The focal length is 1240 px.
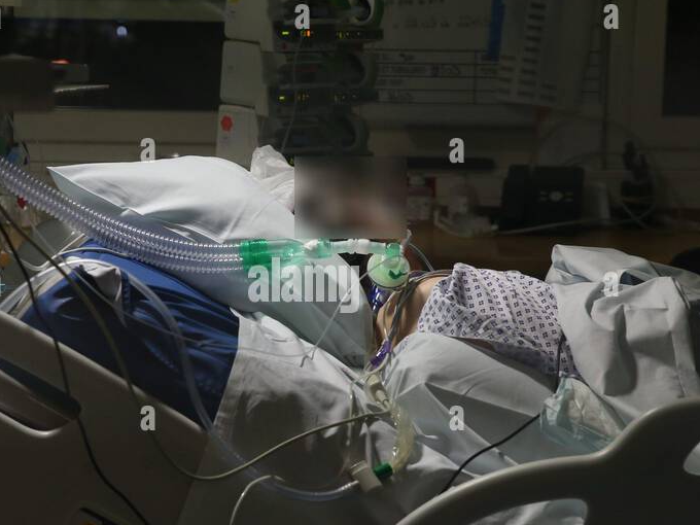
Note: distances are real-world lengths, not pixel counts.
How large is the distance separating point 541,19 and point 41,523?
5.20 ft

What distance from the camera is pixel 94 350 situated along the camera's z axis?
4.14ft

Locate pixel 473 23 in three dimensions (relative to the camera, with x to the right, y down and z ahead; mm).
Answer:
(239, -466, 2471)

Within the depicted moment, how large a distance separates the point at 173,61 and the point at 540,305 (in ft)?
3.71

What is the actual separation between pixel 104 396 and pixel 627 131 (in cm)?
149

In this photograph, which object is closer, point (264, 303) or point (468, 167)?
point (264, 303)

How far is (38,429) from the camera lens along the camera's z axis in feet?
4.22

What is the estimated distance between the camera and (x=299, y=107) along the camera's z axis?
2059 millimetres

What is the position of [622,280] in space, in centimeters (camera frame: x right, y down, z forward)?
(34, 2, 156)

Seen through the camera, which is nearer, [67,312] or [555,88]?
[67,312]

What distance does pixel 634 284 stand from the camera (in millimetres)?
1559

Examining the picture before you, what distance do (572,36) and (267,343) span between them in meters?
1.31

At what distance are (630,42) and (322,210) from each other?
0.95 m

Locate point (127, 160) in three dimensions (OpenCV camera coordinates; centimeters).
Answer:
(-40, -18, 223)

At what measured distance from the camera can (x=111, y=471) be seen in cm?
124

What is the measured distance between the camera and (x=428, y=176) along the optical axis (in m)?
2.40

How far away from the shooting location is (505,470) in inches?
45.9

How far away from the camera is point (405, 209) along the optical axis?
2.18 metres

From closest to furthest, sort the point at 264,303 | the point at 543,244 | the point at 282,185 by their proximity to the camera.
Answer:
the point at 264,303 → the point at 282,185 → the point at 543,244

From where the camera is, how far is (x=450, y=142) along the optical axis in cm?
244

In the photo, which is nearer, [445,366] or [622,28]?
[445,366]

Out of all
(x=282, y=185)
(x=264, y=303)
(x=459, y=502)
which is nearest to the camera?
(x=459, y=502)

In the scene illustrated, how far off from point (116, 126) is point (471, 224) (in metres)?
0.69
